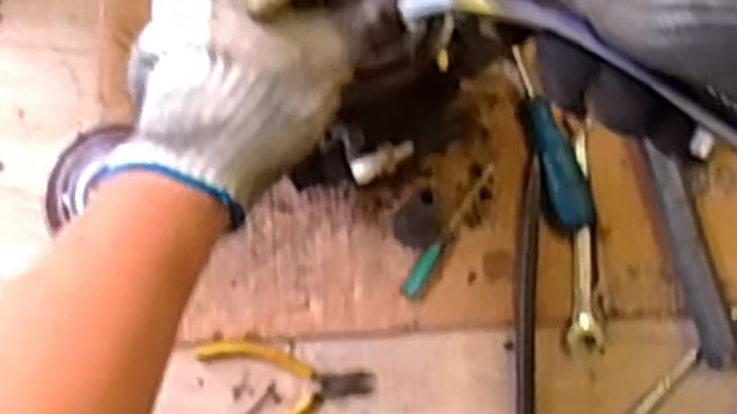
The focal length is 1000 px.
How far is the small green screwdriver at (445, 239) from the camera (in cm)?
67.6
